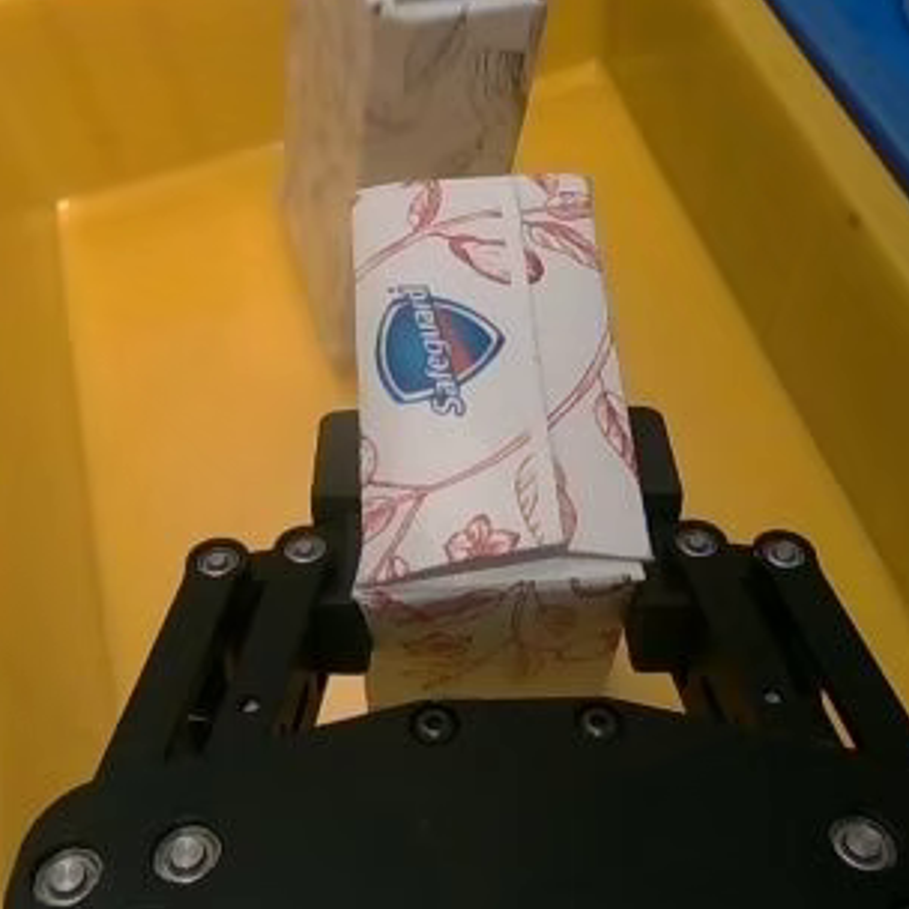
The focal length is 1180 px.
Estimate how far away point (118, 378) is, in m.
0.279
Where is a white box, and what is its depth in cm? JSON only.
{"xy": [506, 545], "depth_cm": 14.2}
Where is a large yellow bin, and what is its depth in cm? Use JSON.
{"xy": [130, 384], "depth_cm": 27.8}
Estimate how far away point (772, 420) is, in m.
0.262
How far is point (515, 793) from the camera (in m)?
0.111
